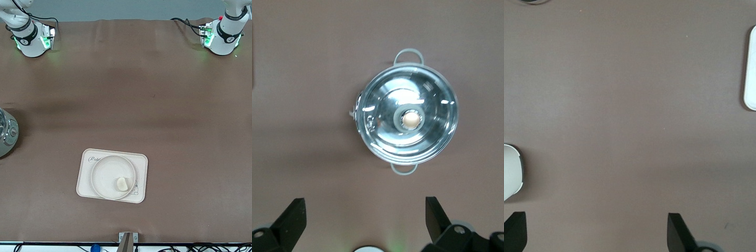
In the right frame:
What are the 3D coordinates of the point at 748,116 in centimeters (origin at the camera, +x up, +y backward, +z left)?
(2.5, -65.0, -30.9)

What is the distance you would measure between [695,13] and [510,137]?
0.569 meters

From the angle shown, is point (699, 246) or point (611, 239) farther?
point (611, 239)

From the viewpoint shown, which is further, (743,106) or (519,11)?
(743,106)

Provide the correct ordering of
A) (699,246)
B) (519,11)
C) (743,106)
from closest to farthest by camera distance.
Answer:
(699,246) → (519,11) → (743,106)

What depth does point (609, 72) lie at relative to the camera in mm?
614

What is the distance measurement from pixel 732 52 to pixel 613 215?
0.525 meters

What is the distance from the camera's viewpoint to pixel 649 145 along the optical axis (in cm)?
63.0

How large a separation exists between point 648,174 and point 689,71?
0.936 ft

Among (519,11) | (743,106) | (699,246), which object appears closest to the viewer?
(699,246)

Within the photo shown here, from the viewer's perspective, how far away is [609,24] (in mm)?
611

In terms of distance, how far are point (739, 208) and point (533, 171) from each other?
0.557m

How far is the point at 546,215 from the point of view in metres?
0.613

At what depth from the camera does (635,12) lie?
616mm

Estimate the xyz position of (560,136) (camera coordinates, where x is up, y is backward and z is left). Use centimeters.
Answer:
(-2.7, -60.9, 18.0)

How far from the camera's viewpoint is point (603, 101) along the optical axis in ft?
2.019

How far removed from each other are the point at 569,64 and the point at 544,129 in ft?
0.583

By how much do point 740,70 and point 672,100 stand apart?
0.631 ft

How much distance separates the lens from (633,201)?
2.071 feet

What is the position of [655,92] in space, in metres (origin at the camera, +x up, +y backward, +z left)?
(0.087, -0.627, -0.065)

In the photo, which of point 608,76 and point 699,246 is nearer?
point 699,246

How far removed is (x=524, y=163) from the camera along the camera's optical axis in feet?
1.978

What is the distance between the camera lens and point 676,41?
2.057ft
